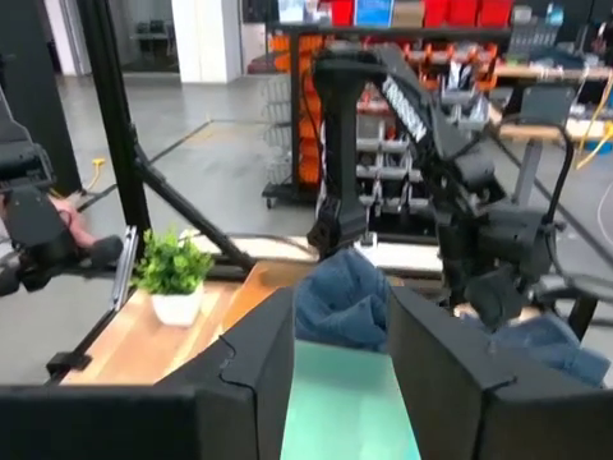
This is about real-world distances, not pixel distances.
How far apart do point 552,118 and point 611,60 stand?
3.16m

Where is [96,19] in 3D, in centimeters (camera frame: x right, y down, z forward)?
(-31.3, -31.2, 59.8)

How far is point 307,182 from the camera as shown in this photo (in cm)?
300.9

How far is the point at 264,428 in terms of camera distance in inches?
2.59

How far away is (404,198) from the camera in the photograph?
98.35 inches

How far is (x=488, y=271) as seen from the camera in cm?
49.8

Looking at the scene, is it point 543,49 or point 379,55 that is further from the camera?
point 543,49

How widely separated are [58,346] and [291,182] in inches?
73.78

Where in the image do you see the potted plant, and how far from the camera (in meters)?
[176,268], 0.619 meters

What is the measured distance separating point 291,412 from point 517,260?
336 mm

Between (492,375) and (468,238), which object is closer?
(492,375)

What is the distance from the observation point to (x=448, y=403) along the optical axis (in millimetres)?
70

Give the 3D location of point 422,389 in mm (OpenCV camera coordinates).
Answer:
(23, 31, 81)

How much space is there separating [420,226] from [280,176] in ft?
3.87

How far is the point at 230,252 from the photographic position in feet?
2.52

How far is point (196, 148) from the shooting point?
13.882 ft

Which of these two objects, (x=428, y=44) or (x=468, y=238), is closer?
(x=468, y=238)

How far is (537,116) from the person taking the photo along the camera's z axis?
222.1 centimetres
